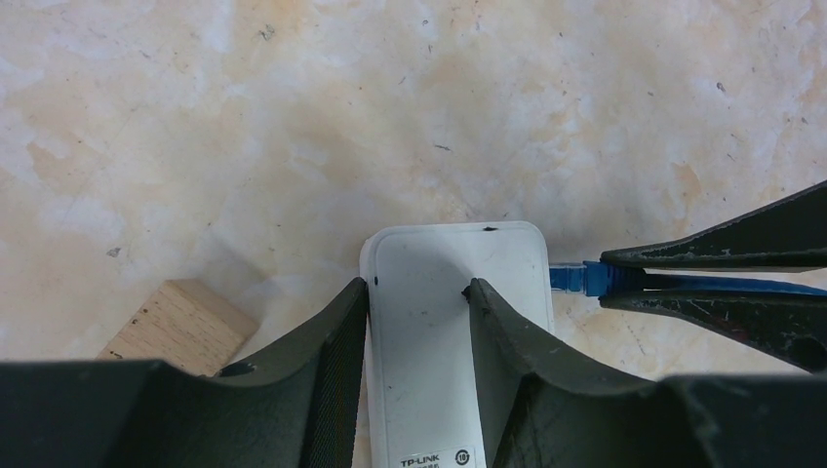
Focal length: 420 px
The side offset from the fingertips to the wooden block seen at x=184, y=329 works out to 6.9 centimeters to the left.
